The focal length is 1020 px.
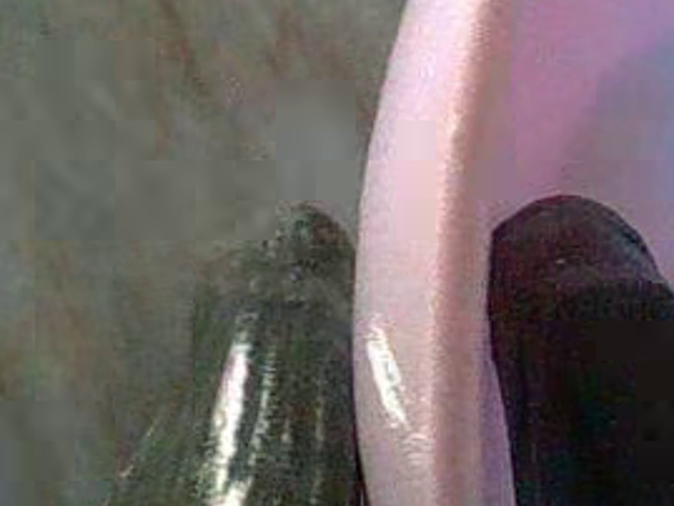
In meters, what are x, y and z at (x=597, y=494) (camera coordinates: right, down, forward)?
(0.016, 0.015, 0.065)

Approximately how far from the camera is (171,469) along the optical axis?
63mm

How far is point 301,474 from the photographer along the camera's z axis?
63mm

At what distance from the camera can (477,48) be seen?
0.202 feet

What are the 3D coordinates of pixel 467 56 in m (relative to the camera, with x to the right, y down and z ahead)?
(0.008, -0.012, 0.062)

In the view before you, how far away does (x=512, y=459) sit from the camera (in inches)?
3.15

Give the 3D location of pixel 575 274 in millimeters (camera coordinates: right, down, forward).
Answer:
(18, 2, 76)

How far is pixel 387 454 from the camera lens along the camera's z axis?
6.9cm

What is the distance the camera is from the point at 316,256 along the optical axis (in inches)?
3.21

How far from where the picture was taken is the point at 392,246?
7.0 centimetres

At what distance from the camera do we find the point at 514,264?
83 mm

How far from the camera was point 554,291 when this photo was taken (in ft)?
0.246
